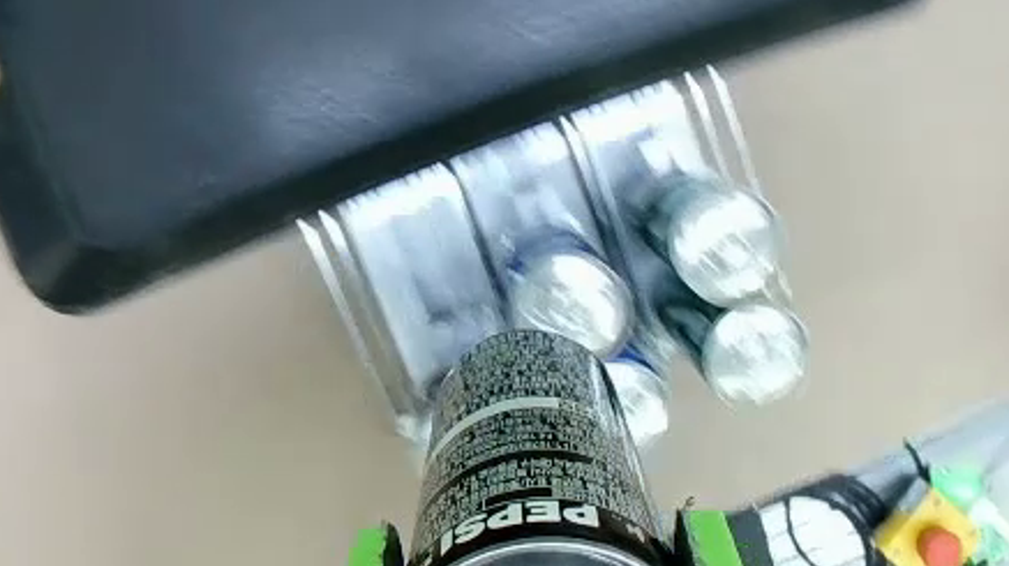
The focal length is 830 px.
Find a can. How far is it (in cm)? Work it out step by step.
Pixel: (716, 232)
Endpoints: (679, 274), (756, 197)
Apparent span = sqrt((756 - 679)^2 + (274 - 197)^2) = 109 px
Actual span ≈ 5.0 cm
Distance = focal length * actual span / apparent span = 830 * 5.0 / 109 = 38.1 cm
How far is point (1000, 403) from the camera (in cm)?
69.1
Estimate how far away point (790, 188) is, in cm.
49.4
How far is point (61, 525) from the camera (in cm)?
55.4
